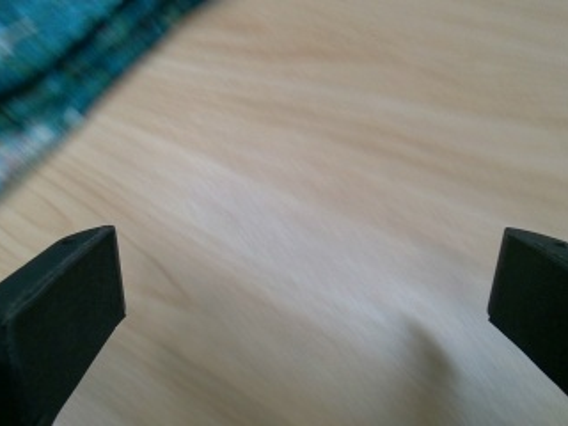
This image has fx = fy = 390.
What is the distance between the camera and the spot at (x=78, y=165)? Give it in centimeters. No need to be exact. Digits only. 14
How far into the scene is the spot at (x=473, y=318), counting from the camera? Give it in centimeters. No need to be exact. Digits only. 12
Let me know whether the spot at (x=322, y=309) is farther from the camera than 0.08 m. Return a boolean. True
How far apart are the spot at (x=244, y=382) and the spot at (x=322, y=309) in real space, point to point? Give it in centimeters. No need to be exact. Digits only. 3
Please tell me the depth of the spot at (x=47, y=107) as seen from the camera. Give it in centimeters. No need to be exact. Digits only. 15
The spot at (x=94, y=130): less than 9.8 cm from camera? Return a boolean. False
